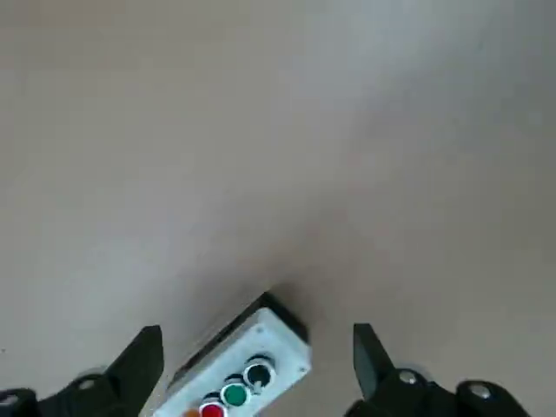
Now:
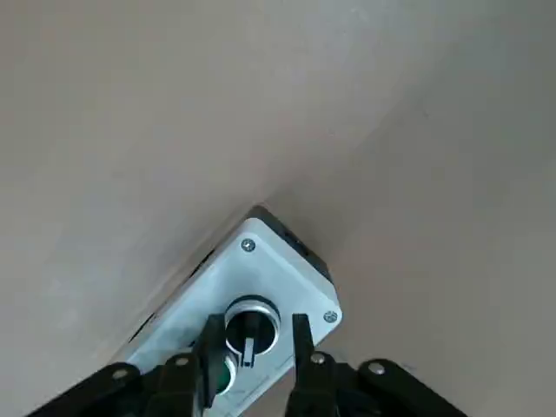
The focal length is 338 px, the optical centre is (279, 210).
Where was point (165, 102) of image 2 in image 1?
[214, 229]
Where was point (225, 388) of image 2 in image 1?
[242, 404]
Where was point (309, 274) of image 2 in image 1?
[293, 344]
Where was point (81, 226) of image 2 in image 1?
[159, 295]
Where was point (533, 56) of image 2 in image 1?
[438, 214]
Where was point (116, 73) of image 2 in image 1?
[186, 211]
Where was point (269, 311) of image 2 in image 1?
[269, 365]
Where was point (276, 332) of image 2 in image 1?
[272, 377]
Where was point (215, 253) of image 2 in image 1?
[241, 327]
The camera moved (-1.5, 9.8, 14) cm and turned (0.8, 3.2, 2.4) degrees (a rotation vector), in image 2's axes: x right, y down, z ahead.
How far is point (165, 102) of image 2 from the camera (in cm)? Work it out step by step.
Match in image 1: (214, 229)
Lens distortion: small
Corrected for the turn = (214, 229) rotated by (-0.8, -3.2, -2.4) degrees = (195, 237)
Parallax in y = 237 − 102 = 135 px
Pixels from centre = 237 − 210 = 27 px
Depth = (focal length × move down − pixels from centre × move ahead) / parallax = (338 × 9.8 − 27 × 14) / 135 = (3312.4 − 378) / 135 = 2934.4 / 135 = 21.7 cm
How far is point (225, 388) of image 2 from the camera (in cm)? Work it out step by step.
Match in image 1: (242, 404)
Lens distortion: small
Corrected for the turn = (242, 404) rotated by (-0.8, -3.2, -2.4) degrees = (231, 414)
Parallax in y = 414 − 388 = 26 px
Pixels from centre = 414 − 210 = 204 px
Depth = (focal length × move down − pixels from centre × move ahead) / parallax = (338 × 9.8 − 204 × 14) / 26 = (3312.4 − 2856) / 26 = 456.4 / 26 = 17.6 cm
